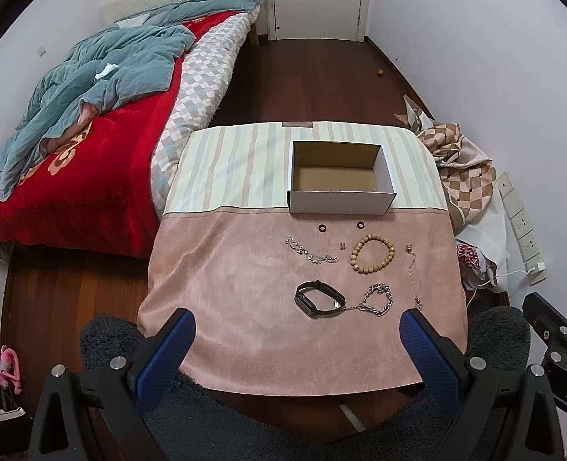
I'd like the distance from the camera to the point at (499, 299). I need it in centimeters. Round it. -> 68 centimeters
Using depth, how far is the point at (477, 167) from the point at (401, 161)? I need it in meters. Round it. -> 0.52 meters
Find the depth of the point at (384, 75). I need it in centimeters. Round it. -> 150 centimeters
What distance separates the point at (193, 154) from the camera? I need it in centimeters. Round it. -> 53 centimeters
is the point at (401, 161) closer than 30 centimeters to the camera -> No
